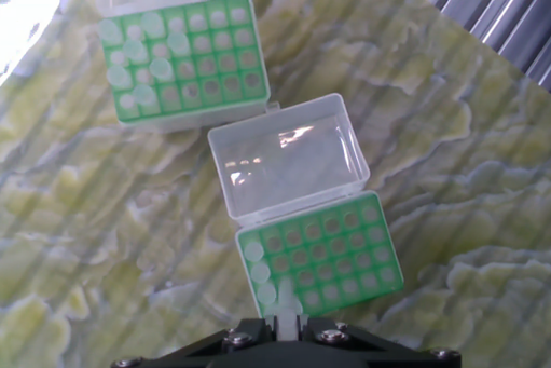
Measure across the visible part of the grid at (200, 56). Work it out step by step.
Real size ≈ 12.0 cm
Endpoints: (107, 73), (259, 47)
Size in pixels = √((259 − 107)² + (73 − 47)²) = 154 px
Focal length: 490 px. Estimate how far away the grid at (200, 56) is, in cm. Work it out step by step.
Depth = focal length × real size ÷ size in pixels = 490 × 12.0 ÷ 154 = 38.2 cm
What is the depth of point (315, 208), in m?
0.404
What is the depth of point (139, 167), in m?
0.522
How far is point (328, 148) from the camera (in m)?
0.528
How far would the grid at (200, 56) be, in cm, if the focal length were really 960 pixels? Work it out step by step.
Depth = focal length × real size ÷ size in pixels = 960 × 12.0 ÷ 154 = 74.8 cm
